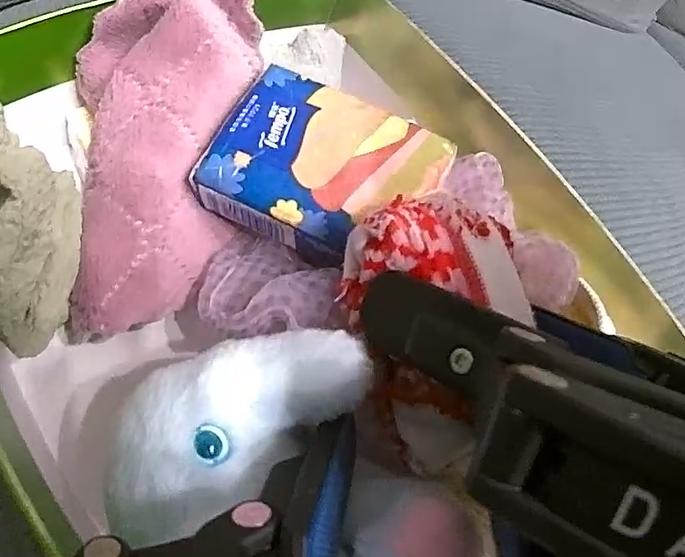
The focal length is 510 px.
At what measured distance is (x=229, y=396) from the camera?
106mm

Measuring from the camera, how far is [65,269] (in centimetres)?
12.2

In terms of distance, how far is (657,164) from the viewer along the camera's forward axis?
0.397 meters

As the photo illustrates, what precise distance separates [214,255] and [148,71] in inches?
2.63

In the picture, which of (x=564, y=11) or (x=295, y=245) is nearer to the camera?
(x=295, y=245)

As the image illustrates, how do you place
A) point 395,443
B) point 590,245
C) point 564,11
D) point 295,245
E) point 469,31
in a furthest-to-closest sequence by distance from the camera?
1. point 564,11
2. point 469,31
3. point 590,245
4. point 295,245
5. point 395,443

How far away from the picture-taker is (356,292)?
4.85 inches

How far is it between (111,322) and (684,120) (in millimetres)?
654

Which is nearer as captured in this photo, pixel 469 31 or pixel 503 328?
pixel 503 328

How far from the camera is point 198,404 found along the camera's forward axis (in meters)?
0.106

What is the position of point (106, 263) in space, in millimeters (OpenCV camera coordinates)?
(-73, -5, 144)

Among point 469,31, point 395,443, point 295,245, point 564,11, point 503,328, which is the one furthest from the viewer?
point 564,11

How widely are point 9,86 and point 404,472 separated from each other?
0.188 metres

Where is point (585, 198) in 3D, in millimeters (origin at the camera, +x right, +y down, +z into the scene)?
(167, -57, 320)

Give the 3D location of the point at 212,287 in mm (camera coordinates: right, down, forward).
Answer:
(-40, 2, 152)

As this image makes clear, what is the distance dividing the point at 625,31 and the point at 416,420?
2.495ft

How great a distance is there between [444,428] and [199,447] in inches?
2.16

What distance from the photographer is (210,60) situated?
15.3 centimetres

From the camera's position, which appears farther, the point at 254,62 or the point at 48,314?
the point at 254,62

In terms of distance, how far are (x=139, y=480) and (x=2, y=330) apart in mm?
52

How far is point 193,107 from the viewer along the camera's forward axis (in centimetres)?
15.4

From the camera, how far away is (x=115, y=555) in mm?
67

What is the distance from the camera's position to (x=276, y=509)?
8.0 centimetres
